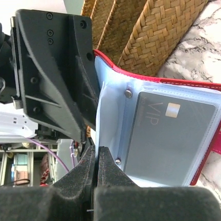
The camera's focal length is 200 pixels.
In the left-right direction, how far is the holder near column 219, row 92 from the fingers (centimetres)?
right by 8.2
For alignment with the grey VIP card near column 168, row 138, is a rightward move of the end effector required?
Yes.
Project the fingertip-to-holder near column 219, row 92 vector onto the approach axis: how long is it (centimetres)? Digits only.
2.2
